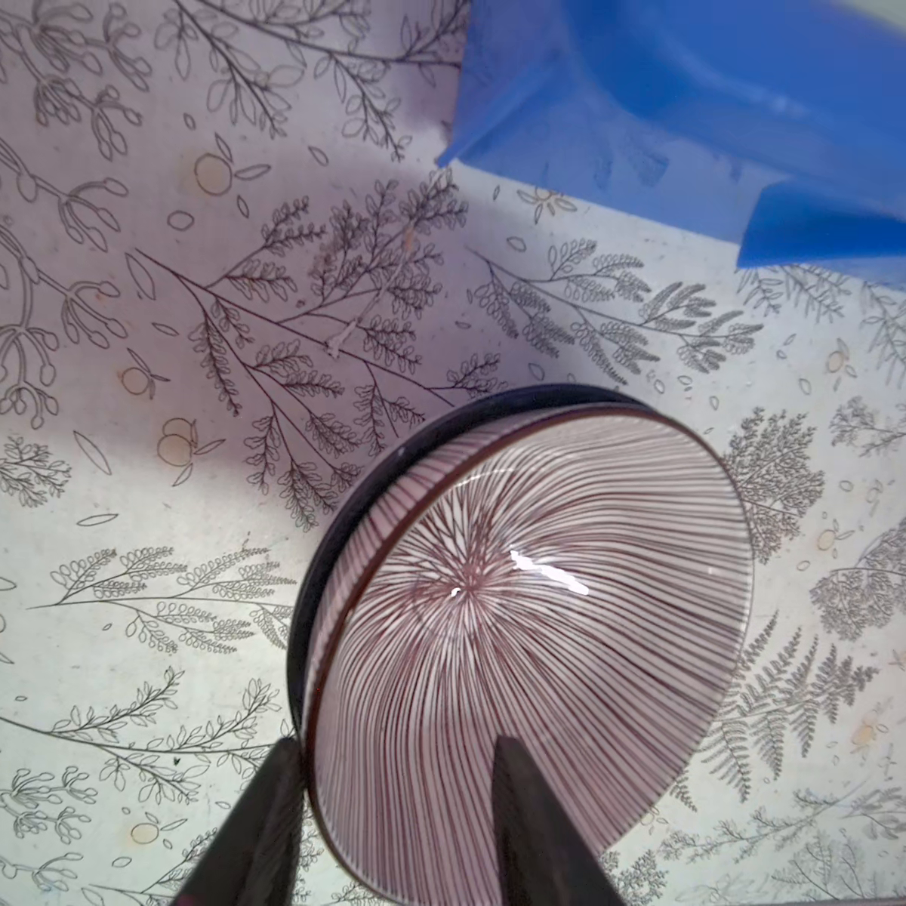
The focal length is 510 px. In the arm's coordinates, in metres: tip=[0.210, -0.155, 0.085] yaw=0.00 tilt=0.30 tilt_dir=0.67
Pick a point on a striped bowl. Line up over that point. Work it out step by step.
Striped bowl: at (522, 627)
Spot straight below the gripper: (361, 644)
Gap right in the image ≈ 0.048 m
Gap up in the image ≈ -0.006 m (measured in the arm's xy plane; from this camera angle, the point appears above the landing spot)
Image right, in the arm's axes = (cos(yaw), sin(yaw)) = (cos(0.00), sin(0.00)) = (1.000, 0.000)
Image up, in the arm's axes = (-sin(yaw), cos(yaw)) = (0.000, 1.000)
Move = gap right × image right + gap up × image up = 0.048 × (1.000, 0.000) + (-0.006) × (0.000, 1.000) = (0.048, -0.006) m
New position = tip + move = (0.210, -0.155) + (0.048, -0.006) = (0.258, -0.161) m
Distance to move = √(0.048² + (-0.006)²) = 0.048 m
Lined up before the move (within 0.02 m)? 0.048 ≥ 0.02, so no
